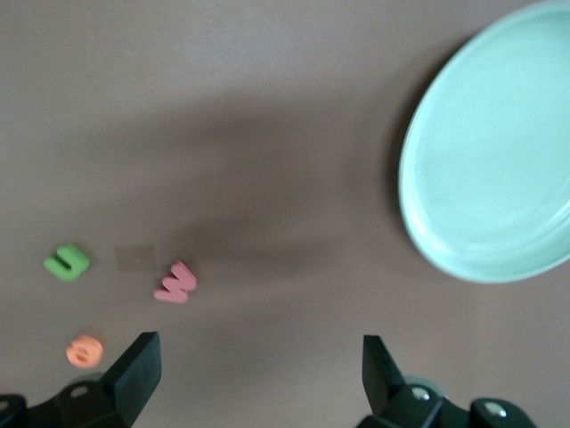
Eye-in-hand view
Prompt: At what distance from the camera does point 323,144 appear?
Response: 9.9 inches

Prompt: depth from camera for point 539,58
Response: 9.4 inches

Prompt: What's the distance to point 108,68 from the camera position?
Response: 8.6 inches

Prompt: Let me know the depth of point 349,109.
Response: 9.6 inches

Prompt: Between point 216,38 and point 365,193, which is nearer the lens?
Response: Point 216,38

